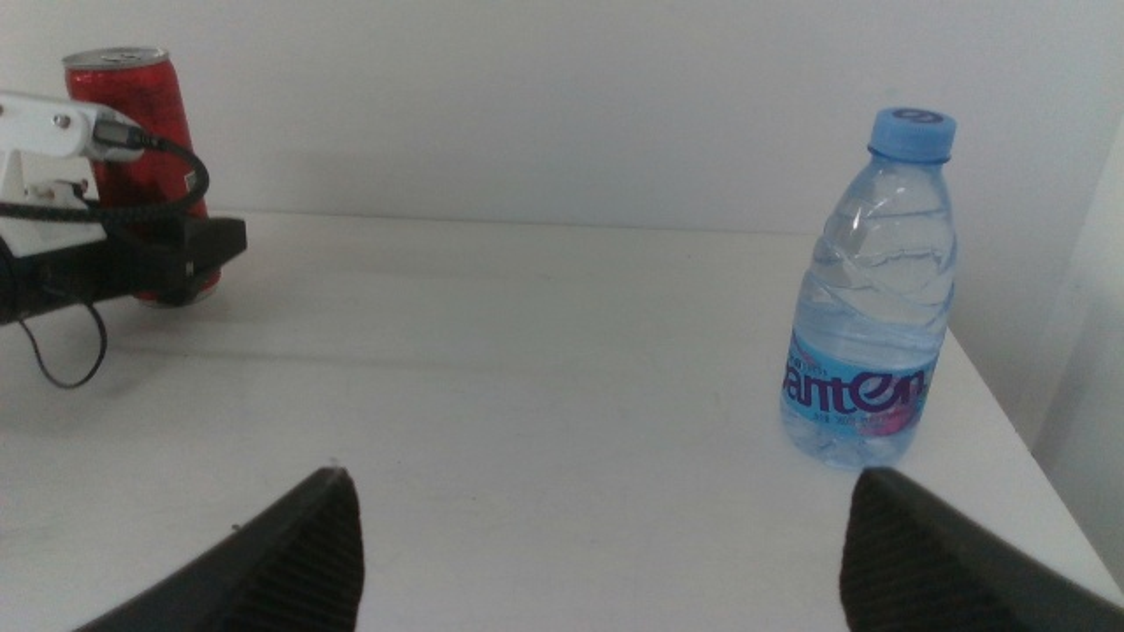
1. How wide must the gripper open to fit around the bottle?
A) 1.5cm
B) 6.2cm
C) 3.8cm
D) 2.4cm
B) 6.2cm
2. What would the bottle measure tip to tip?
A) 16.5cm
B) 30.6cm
A) 16.5cm
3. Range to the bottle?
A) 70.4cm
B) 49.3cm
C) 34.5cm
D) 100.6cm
C) 34.5cm
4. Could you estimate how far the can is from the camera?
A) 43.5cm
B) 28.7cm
A) 43.5cm
